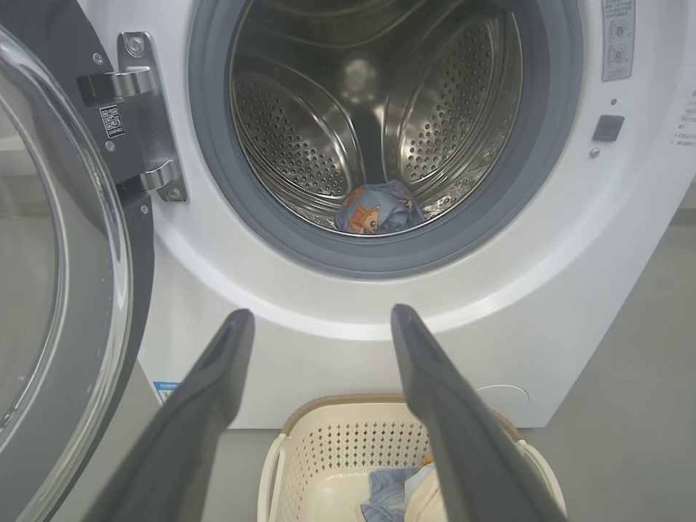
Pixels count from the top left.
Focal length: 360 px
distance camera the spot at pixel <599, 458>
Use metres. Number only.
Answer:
0.552
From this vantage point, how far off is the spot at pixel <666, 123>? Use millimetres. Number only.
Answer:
315
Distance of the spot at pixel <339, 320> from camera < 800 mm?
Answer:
Yes.
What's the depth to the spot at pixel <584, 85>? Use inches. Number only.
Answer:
12.4
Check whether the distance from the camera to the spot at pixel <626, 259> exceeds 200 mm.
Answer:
Yes.
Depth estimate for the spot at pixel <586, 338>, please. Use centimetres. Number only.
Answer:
45.6
